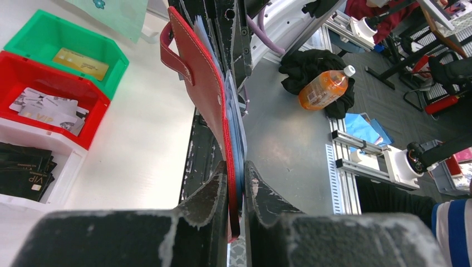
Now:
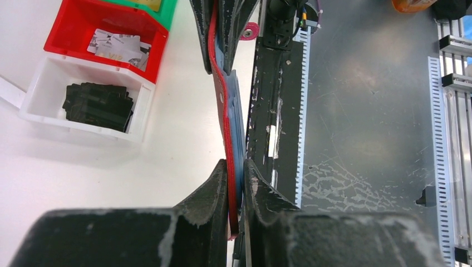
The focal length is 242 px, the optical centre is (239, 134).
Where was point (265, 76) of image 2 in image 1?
[200, 150]
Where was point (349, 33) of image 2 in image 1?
[269, 120]
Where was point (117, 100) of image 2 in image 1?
[38, 164]
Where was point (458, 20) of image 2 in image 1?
[341, 119]
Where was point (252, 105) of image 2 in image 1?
[186, 177]
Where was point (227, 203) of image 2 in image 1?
on the gripper
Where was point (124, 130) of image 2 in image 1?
[39, 200]
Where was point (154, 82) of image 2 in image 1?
[87, 148]
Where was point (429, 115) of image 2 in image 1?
[330, 190]
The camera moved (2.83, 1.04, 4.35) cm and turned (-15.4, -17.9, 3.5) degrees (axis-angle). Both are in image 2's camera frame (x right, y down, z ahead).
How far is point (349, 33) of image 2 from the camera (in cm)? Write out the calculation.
In image 1: (269, 120)
Lens distortion: small
Corrected for the turn = (269, 120) rotated by (15.4, 17.9, -3.5) degrees = (353, 42)
Parallax in y = 42 - 33 = 9 px, too small to triangulate
Estimated depth: about 61.3 cm
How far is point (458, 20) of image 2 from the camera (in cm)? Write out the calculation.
In image 1: (341, 119)
Lens distortion: small
Corrected for the turn = (341, 119) rotated by (15.4, 17.9, -3.5) degrees = (456, 28)
Parallax in y = 28 - 20 = 8 px, too small to triangulate
Estimated depth: about 68.1 cm
